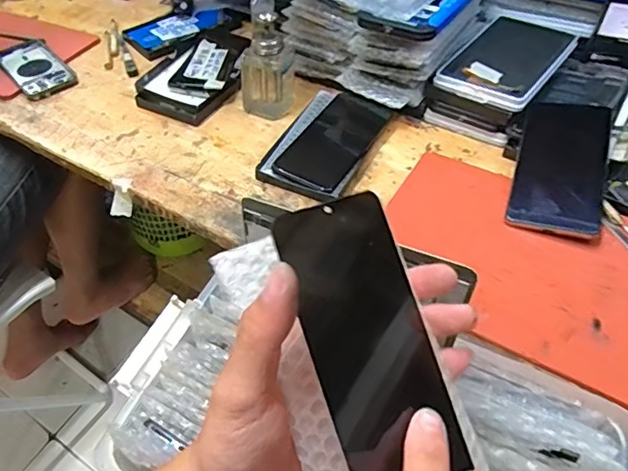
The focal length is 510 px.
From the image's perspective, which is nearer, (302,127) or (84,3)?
(302,127)

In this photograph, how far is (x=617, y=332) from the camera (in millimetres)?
444

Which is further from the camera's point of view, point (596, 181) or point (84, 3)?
point (84, 3)

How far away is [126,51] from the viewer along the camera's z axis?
711 millimetres

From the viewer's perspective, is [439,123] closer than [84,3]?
Yes

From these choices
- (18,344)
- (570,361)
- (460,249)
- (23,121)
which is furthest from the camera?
(18,344)

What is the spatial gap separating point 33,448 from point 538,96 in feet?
3.566

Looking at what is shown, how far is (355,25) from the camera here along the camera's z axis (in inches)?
23.21

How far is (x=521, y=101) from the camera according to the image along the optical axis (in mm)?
571

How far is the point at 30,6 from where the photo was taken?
0.802 metres

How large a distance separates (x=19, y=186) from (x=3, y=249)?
0.096 metres

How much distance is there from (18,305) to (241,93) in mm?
502

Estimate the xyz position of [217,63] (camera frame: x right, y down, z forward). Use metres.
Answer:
(-0.131, -0.231, 0.656)

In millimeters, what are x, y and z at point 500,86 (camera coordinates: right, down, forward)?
(196, -164, 587)

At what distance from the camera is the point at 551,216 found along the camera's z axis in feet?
1.701

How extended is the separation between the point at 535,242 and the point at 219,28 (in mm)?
541

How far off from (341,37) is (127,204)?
317mm

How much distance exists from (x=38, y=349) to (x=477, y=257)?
3.064 ft

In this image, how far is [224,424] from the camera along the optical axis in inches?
8.70

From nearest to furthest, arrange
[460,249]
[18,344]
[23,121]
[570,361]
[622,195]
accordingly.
1. [570,361]
2. [460,249]
3. [622,195]
4. [23,121]
5. [18,344]

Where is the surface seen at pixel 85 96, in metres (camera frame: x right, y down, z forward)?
(-0.317, -0.192, 0.648)

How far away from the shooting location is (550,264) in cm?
48.9

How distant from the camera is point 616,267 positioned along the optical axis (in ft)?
1.606
